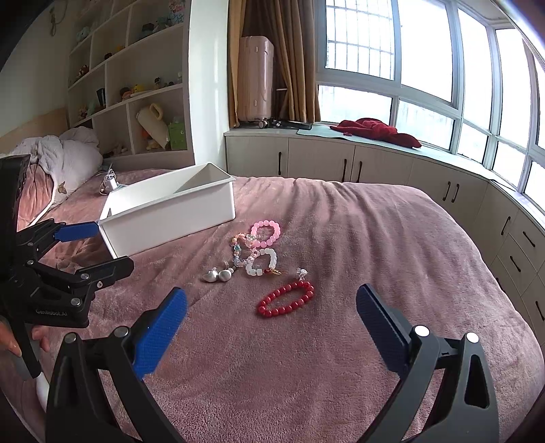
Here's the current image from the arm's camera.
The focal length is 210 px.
**What distance is the surface at <366, 105> from the camera at in cm?**
133.9

**How far does the camera sit from the pink blanket located at <374, 238> in cm?**
36.5

**which one closer to camera, the surface at <144, 343> or the surface at <226, 119>?**
surface at <144, 343>

**For this image, determine the depth of the surface at <388, 79>. Report lengths in cm.**
113.5

